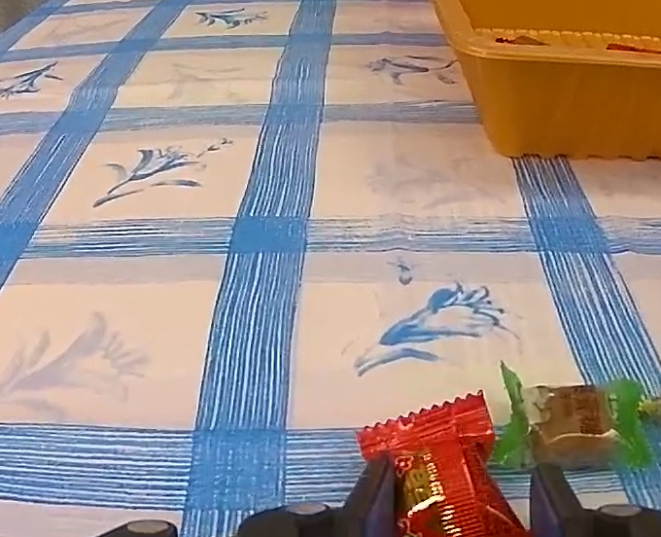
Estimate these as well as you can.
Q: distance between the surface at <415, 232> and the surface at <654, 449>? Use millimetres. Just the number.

125

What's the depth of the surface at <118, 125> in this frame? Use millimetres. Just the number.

355

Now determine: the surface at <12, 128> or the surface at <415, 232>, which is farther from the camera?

surface at <12, 128>

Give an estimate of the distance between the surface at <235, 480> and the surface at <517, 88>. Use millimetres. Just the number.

191

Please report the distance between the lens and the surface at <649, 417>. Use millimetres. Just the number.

188

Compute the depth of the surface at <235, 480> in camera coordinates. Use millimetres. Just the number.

182

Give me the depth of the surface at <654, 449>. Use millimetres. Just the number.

180

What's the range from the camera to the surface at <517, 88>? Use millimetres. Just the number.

283

